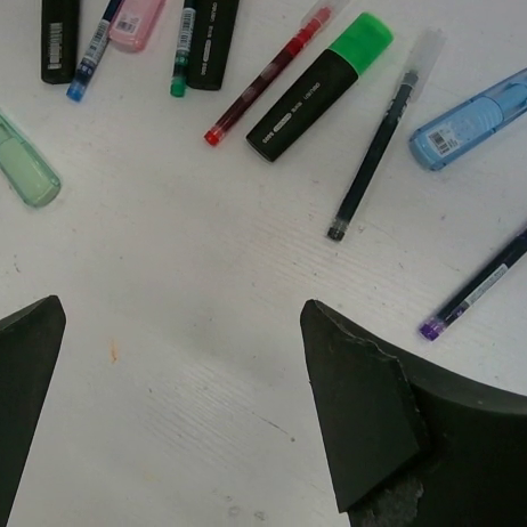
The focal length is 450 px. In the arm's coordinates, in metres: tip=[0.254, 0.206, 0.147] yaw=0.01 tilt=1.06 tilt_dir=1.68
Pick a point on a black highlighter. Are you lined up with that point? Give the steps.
Black highlighter: pixel (61, 26)
Spot straight below the gripper: (226, 320)
Error right in the image ≈ -0.111 m
Error up in the image ≈ 0.197 m
Image right, in the arm's axes = (cos(yaw), sin(yaw)) = (cos(0.01), sin(0.01)) = (1.000, 0.010)
Image up, in the arm's axes = (-sin(yaw), cos(yaw)) = (-0.010, 1.000)
Move = error right × image right + error up × image up = -0.111 × (1.000, 0.010) + 0.197 × (-0.010, 1.000) = (-0.113, 0.196) m
Target = tip + move = (0.254, 0.206) + (-0.113, 0.196) = (0.141, 0.402) m
Distance to move = √((-0.113)² + 0.196²) = 0.226 m
Lined up (within 0.02 m)? 0.226 ≥ 0.02, so no
